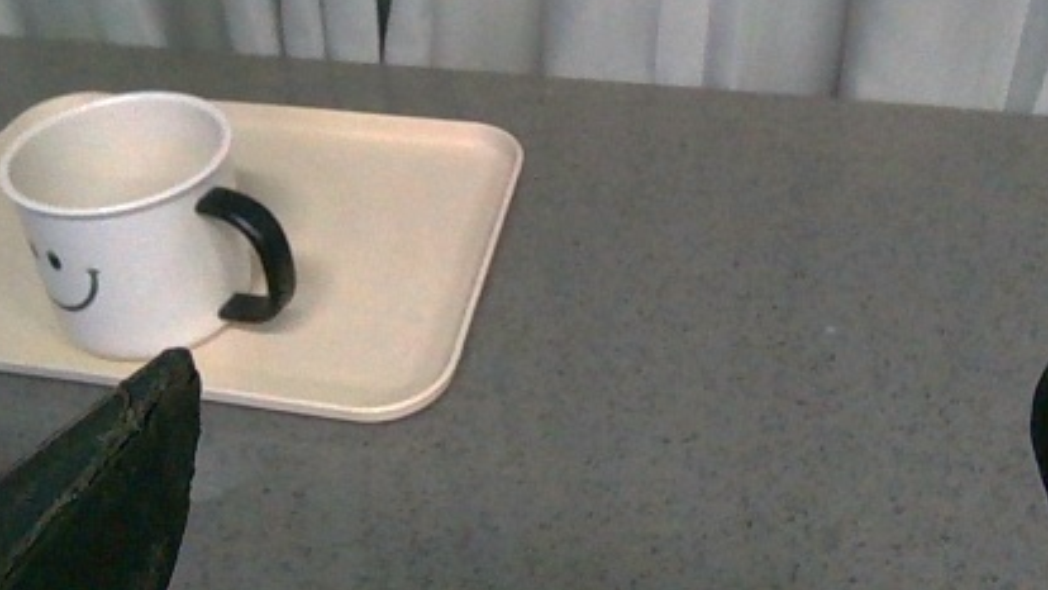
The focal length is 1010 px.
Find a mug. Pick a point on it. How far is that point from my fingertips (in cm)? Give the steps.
Where the fingertips would meet: pixel (613, 385), depth ≈ 10.0 cm
Mug: pixel (148, 249), depth ≈ 40.8 cm
Ahead = object depth - fingertip depth = 40.8 - 10.0 = 30.8 cm
Right of the fingertips ≈ -16.5 cm
Down from the fingertips ≈ 1.4 cm
Straight-line distance = √(ahead² + right² + down²) = √(30.8² + (-16.5)² + 1.4²) = 35.0 cm
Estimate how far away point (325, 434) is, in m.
0.41
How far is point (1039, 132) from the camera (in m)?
0.61
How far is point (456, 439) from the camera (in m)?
0.41
